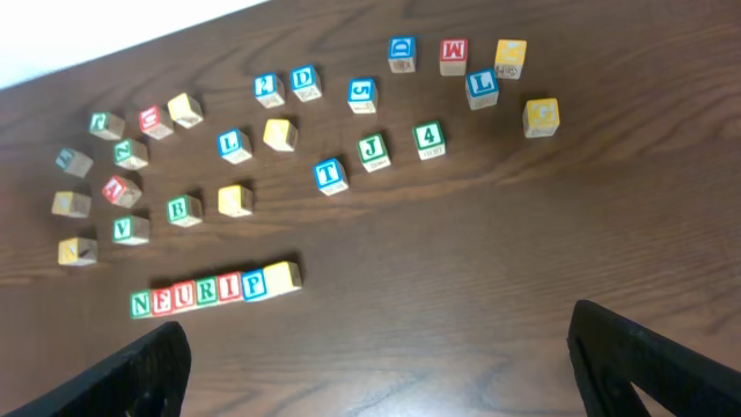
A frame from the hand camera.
Operator: Is the red-lettered cube @ (155, 122) wider than a width of 6.6 cm?
Robot: No
Operator: To reach the yellow block @ (511, 48), which way would the yellow cube @ (235, 196) need to slide across the image, right or left?
Robot: Right
Operator: Does the small wooden cube @ (541, 117) exceed the width that fits between gripper fingers opened to 2 cm?
Robot: Yes
Operator: Is the yellow cube @ (235, 196) narrower than 5.5 cm or not?
Robot: Yes
Operator: Which way must the small wooden cube @ (541, 117) move to reach the yellow cube @ (235, 196), left or right?
Robot: Left
Operator: Without touching the camera, which way should the red-lettered cube @ (155, 122) be moved sideways so that it's centred horizontally in the frame?
Robot: Right
